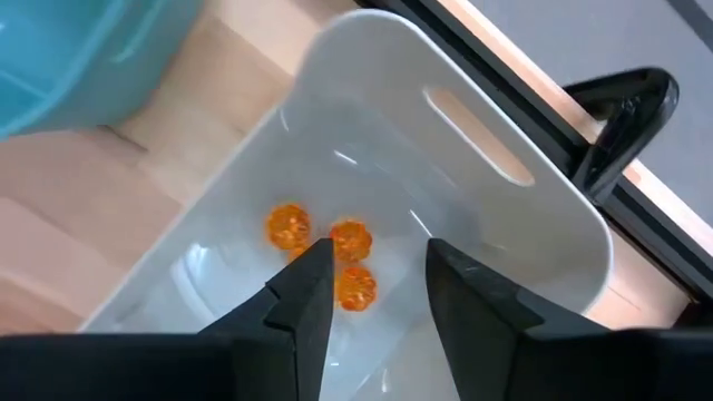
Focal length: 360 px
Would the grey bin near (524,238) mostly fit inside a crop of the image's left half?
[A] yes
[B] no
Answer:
B
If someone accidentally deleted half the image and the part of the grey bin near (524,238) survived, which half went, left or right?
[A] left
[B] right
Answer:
A
